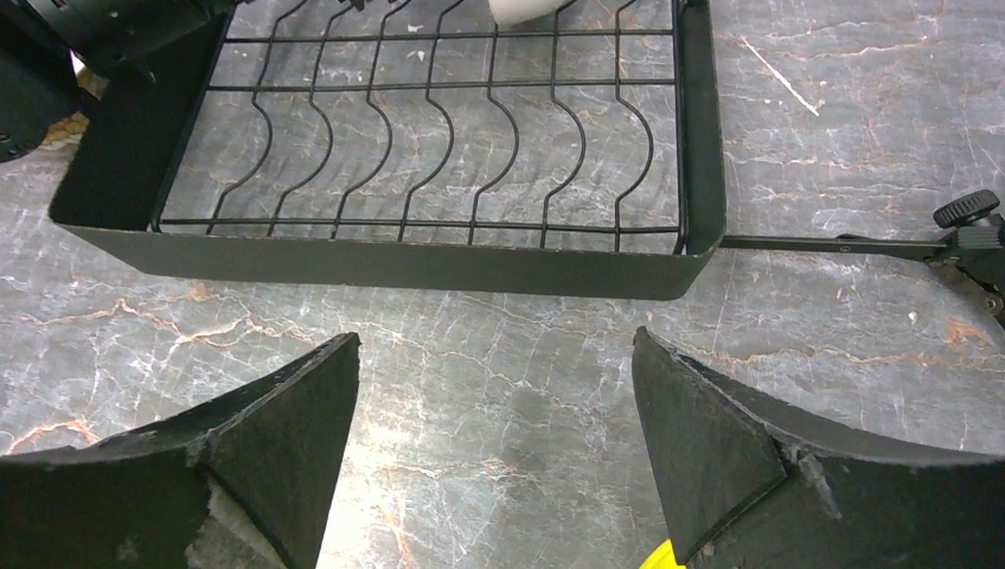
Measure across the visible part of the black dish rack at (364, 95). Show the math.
True span ≈ 28.7 cm
Edges: (79, 149), (721, 149)
Span in pixels = 721 - 79 = 642 px
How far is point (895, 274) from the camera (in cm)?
25.0
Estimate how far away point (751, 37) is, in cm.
31.2
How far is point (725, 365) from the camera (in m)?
0.242
